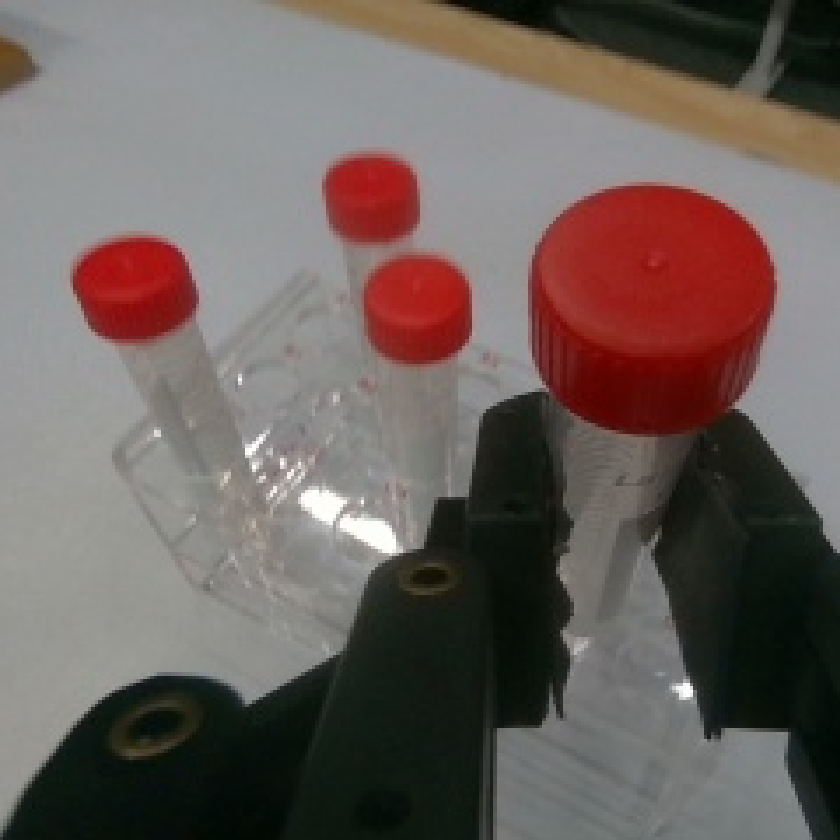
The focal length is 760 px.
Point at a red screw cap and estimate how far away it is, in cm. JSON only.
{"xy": [131, 274], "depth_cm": 14.3}
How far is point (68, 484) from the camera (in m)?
0.26
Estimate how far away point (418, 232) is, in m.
0.35
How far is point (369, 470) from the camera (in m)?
0.19
